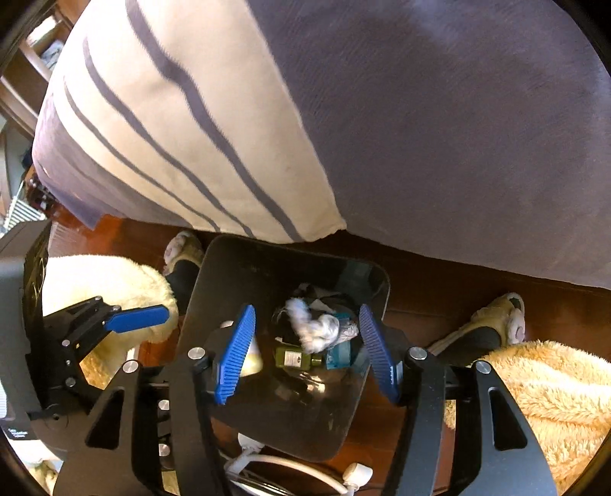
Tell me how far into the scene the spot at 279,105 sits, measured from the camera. Looking through the camera, the spot at 279,105 is about 76 millimeters away.
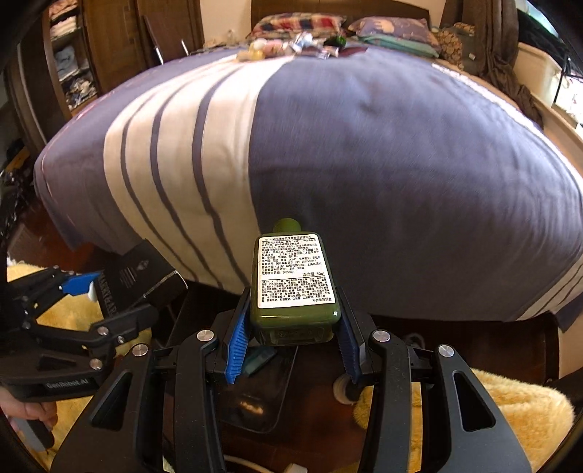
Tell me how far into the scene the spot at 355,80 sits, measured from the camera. Looking through the camera, the spot at 355,80 is about 149 millimeters away.
